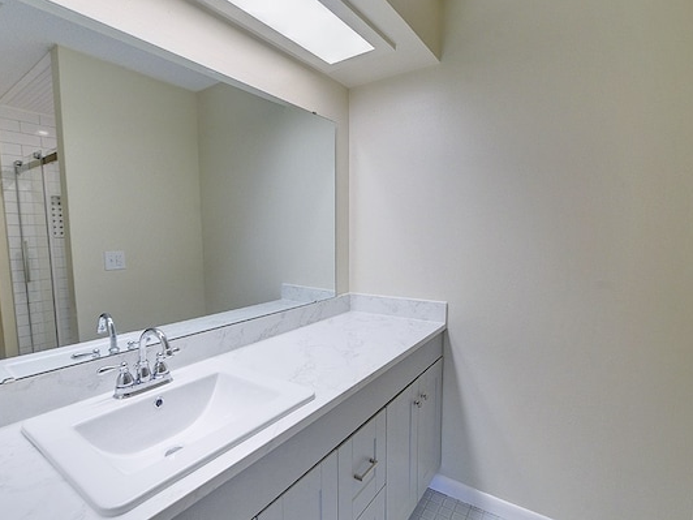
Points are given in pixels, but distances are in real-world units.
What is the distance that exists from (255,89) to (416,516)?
2029 millimetres

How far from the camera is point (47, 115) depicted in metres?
0.96

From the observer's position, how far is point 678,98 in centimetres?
127

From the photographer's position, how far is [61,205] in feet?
3.27

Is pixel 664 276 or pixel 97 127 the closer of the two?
pixel 97 127

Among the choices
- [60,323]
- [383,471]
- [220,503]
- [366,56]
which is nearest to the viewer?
[220,503]

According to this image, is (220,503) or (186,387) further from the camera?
(186,387)

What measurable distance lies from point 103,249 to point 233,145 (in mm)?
702

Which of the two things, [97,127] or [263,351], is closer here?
[97,127]

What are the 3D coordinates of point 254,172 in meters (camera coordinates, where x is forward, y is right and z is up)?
(1.64, -0.43, 0.41)

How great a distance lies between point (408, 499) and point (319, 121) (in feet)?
5.90

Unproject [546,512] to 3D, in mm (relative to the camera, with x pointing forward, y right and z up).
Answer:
(1565, 867, -1103)

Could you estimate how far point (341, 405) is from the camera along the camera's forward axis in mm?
1047

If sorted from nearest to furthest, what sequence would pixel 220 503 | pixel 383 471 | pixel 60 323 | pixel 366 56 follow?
pixel 220 503
pixel 60 323
pixel 383 471
pixel 366 56

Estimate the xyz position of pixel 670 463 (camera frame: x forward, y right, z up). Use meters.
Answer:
(1.34, 1.18, -0.75)

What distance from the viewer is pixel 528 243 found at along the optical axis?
154 centimetres

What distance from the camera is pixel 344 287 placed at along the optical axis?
202 centimetres

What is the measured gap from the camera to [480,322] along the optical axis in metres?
1.67

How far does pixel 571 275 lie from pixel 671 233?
13.0 inches

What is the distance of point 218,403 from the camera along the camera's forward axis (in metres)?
1.11

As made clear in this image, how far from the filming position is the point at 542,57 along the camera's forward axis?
148 cm

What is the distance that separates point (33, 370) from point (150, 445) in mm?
363

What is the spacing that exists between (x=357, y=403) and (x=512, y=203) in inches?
42.0
